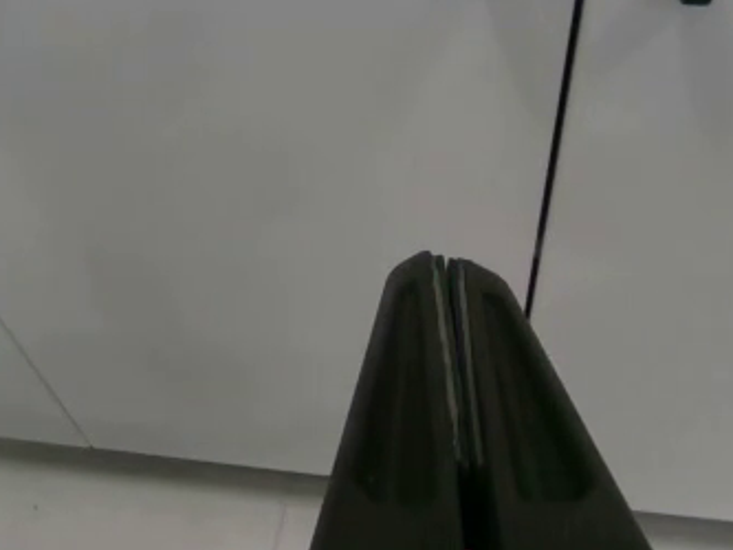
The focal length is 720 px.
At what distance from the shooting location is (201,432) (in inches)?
24.08

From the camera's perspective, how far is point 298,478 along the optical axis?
0.739 metres

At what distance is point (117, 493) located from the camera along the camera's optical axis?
0.742 meters

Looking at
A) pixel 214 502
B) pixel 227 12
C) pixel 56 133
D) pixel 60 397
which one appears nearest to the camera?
pixel 227 12

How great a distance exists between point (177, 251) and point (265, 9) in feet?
0.579

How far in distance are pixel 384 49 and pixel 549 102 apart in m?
0.073

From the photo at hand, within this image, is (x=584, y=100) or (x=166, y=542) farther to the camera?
(x=166, y=542)

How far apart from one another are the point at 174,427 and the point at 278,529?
171mm

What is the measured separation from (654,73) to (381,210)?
14.4 cm

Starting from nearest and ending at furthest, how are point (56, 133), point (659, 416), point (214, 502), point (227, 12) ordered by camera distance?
point (227, 12), point (56, 133), point (659, 416), point (214, 502)

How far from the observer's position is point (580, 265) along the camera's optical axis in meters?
0.375

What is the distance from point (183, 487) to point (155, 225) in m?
0.425

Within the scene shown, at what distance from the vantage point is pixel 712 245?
34.9 centimetres

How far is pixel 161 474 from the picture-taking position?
2.469 ft

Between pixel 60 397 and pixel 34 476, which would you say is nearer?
pixel 60 397

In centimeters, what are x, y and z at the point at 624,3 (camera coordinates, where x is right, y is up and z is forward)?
(9.6, 10.1, 26.2)

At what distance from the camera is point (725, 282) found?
1.205ft

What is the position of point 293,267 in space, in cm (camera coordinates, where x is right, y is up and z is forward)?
(-4.1, 0.4, 41.4)

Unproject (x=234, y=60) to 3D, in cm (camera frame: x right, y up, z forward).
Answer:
(-5.6, 9.2, 30.9)

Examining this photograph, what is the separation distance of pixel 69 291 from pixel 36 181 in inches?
4.10

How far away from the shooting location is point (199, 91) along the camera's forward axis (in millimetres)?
325

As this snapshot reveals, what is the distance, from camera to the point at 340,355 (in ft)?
1.577

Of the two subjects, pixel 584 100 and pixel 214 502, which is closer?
pixel 584 100
